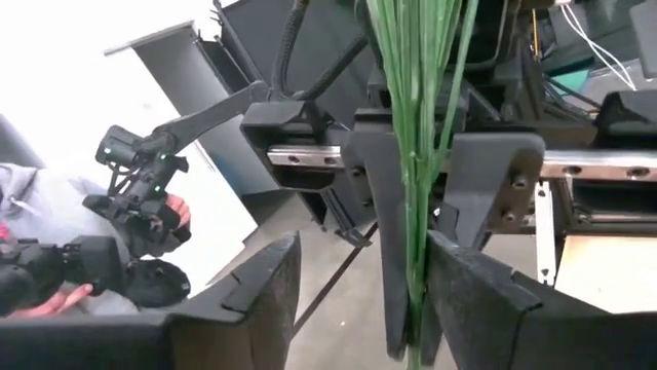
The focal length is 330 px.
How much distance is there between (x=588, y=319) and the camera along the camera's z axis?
0.05 m

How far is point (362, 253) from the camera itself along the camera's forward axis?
90.49 inches

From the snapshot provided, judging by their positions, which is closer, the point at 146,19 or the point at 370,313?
the point at 370,313

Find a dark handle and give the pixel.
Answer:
[144,206]

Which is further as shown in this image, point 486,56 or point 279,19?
point 279,19

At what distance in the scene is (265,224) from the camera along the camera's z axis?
3678 millimetres

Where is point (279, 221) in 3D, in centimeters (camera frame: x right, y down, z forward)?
(-58.5, 38.8, 356.0)

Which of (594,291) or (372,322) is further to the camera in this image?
(372,322)

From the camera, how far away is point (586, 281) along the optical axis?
0.46 metres

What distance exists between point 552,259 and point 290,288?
20.89 inches

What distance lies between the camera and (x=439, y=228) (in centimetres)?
12.1

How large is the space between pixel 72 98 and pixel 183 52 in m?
1.10

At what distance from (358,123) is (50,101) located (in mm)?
2968

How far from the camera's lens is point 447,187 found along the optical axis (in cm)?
12.4

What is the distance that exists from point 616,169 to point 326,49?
2178 millimetres

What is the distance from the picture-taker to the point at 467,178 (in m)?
0.12

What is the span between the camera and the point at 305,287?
7.489ft

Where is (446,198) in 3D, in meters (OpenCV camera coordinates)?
(0.041, 0.005, 0.123)
